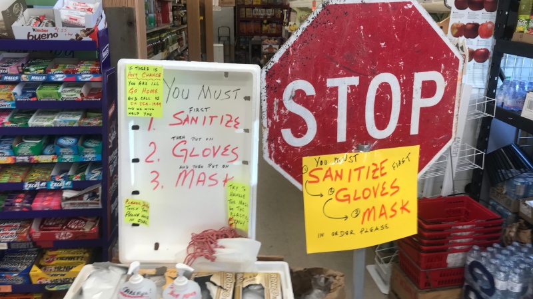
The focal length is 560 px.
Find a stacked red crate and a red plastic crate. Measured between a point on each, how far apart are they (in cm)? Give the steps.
Stacked red crate: pixel (446, 240), depth ≈ 219.9 cm
Red plastic crate: pixel (452, 245), depth ≈ 220.8 cm
Difference in the image plane ≈ 3.3 cm
Depth difference = 220.8 - 219.9 = 0.9 cm
Straight-line distance = √(difference in the image plane² + depth difference²) = √(3.3² + 0.9²) = 3.4 cm
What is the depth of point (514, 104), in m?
2.402
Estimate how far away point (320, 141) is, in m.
1.425
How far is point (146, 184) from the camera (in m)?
1.540
